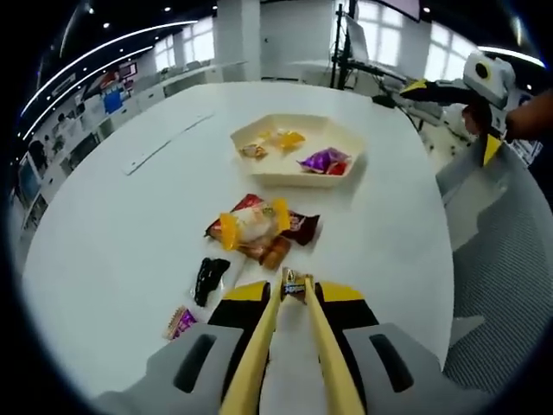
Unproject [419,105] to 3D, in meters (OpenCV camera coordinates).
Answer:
(1.828, -1.400, 1.825)

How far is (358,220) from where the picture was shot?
0.681 feet

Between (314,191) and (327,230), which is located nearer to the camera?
(327,230)

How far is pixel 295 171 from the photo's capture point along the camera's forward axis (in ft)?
0.847

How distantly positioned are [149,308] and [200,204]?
0.486ft

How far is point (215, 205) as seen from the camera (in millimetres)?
221

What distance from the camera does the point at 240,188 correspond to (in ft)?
0.793

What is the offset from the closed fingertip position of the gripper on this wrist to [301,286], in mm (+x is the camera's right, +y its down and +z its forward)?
(11, 8, -3)

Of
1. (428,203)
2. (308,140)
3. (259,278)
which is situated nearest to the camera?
(259,278)

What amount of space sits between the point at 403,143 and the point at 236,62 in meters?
3.883

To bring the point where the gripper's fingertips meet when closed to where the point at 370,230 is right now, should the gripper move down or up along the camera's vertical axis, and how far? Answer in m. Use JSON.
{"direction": "up", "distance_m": 0.020}

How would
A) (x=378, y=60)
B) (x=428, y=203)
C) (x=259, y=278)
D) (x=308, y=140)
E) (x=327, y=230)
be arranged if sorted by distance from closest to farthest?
(x=259, y=278) < (x=327, y=230) < (x=428, y=203) < (x=308, y=140) < (x=378, y=60)

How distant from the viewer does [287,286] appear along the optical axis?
12.1 centimetres

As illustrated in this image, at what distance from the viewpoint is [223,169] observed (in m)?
0.268

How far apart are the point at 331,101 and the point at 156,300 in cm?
64.3

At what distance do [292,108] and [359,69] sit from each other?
0.536m

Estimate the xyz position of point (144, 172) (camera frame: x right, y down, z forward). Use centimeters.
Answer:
(-28.9, -6.4, 27.3)

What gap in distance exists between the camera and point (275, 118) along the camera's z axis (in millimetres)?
339

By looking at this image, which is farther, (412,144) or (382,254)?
(412,144)

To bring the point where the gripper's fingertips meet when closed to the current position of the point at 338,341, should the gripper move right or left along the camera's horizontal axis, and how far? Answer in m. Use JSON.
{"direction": "right", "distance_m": 0.021}

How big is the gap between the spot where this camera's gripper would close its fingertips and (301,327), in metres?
0.057

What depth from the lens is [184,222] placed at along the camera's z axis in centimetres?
20.1

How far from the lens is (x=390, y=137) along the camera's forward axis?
14.50 inches

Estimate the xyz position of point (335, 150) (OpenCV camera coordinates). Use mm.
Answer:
(67, -80, 258)

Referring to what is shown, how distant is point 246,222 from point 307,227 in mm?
62

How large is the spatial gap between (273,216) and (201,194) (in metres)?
0.127

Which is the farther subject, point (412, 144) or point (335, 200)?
point (412, 144)
